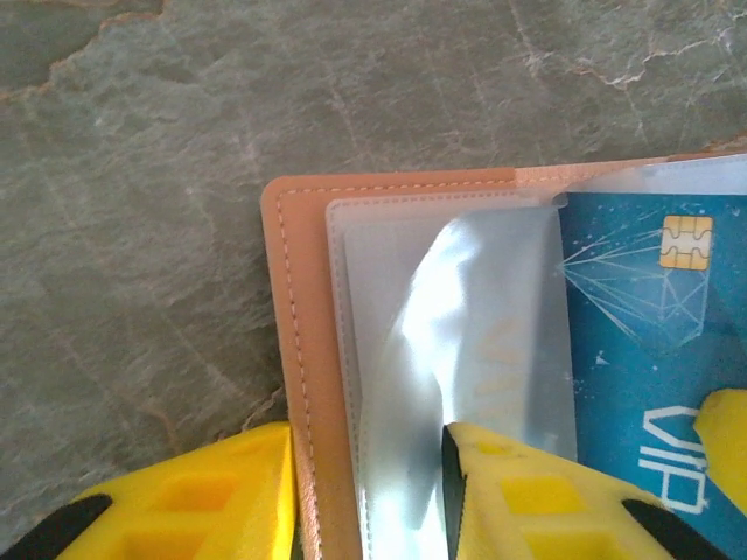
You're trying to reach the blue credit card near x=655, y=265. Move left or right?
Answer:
Right for the blue credit card near x=655, y=265.
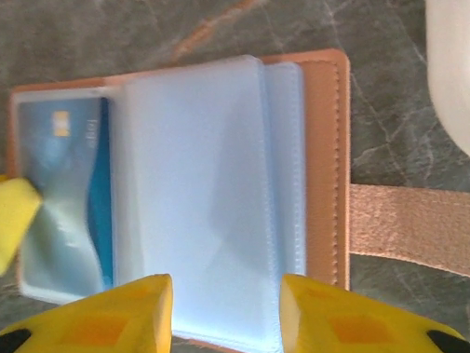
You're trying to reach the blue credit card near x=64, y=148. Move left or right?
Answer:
Left for the blue credit card near x=64, y=148.
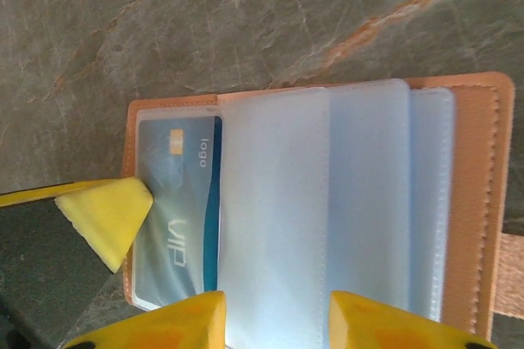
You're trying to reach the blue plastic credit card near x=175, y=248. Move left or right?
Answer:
Left for the blue plastic credit card near x=175, y=248.
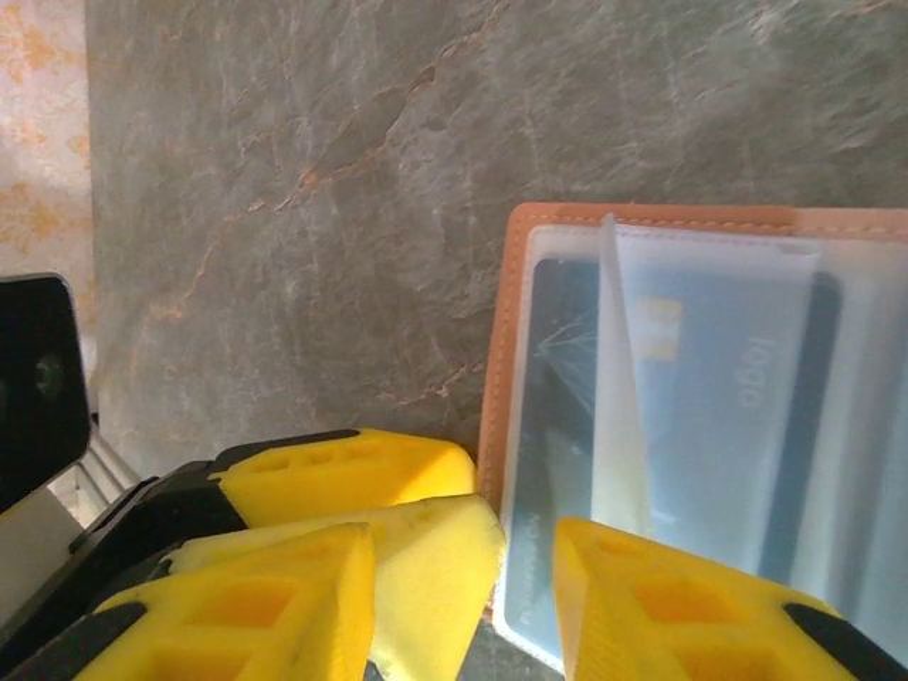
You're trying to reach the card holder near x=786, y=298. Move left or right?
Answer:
Right for the card holder near x=786, y=298.
